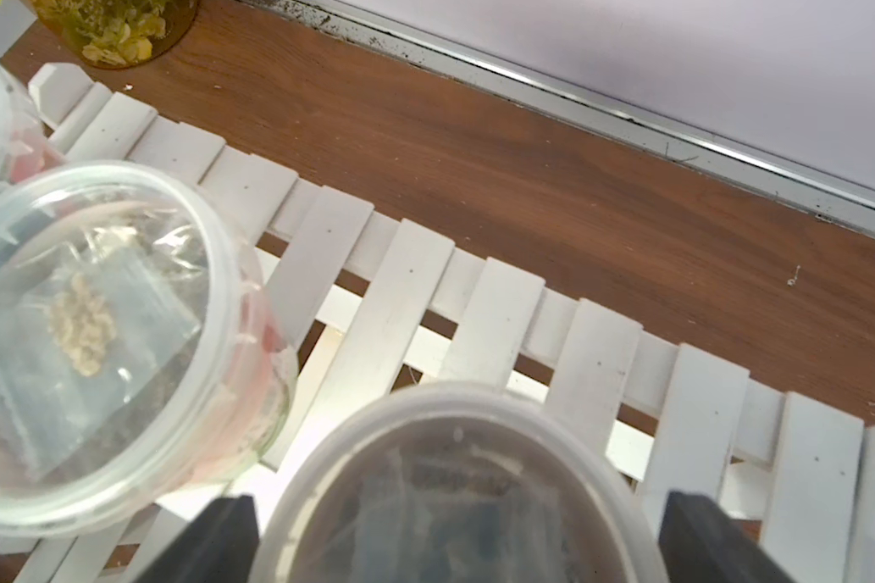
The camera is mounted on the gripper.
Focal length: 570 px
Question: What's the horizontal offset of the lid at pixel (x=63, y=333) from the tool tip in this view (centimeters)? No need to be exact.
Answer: 8 cm to the left, roughly.

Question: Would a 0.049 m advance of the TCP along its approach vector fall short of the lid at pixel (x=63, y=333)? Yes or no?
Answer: no

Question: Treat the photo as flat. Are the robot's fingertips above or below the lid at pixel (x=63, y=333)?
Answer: The robot's fingertips appear below the lid at pixel (x=63, y=333) in the photo.

